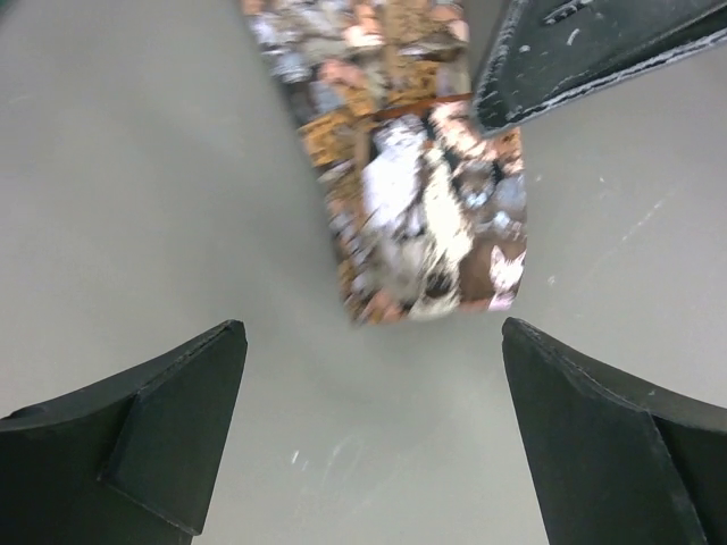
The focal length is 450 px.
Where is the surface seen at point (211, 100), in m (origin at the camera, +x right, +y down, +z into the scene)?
(-0.074, -0.081, 0.206)

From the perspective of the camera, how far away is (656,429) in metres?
0.07

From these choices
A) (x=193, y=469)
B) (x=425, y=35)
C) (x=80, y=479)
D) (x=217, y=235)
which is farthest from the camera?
(x=217, y=235)

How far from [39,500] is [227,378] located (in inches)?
2.83

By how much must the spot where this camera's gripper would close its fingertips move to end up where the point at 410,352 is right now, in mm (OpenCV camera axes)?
(19, 19, 64)

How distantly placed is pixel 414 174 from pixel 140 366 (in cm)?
10.2

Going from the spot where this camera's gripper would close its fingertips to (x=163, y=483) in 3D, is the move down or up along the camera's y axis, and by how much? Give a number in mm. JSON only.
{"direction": "down", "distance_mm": 25}

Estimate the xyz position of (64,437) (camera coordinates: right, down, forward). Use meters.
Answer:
(-0.045, 0.024, 0.064)

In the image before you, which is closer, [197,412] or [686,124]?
[197,412]

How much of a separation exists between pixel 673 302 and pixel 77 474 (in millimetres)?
227

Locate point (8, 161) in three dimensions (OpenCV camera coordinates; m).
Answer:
(-0.180, -0.055, 0.218)

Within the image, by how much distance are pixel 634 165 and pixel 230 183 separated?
0.18 metres

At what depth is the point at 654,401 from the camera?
0.08 meters

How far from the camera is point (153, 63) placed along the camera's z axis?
0.678 ft

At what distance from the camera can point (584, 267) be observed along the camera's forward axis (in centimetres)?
20.1

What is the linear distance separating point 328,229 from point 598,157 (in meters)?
0.12

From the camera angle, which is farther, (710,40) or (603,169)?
(603,169)

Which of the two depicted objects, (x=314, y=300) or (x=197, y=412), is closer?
(x=197, y=412)

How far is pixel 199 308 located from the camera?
8.64 inches

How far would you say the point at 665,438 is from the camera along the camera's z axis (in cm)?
6.6

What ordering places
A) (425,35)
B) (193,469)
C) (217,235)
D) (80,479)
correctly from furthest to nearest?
(217,235), (425,35), (193,469), (80,479)

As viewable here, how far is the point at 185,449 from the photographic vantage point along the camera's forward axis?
0.10 metres

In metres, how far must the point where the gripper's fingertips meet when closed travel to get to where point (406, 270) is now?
0.03

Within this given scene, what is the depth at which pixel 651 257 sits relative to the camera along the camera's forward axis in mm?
198

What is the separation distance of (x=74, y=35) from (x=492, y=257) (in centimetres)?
21.8

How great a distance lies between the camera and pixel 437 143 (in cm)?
15.7

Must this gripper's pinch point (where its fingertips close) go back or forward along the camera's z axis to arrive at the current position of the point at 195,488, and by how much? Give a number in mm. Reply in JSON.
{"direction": "back", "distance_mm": 40}
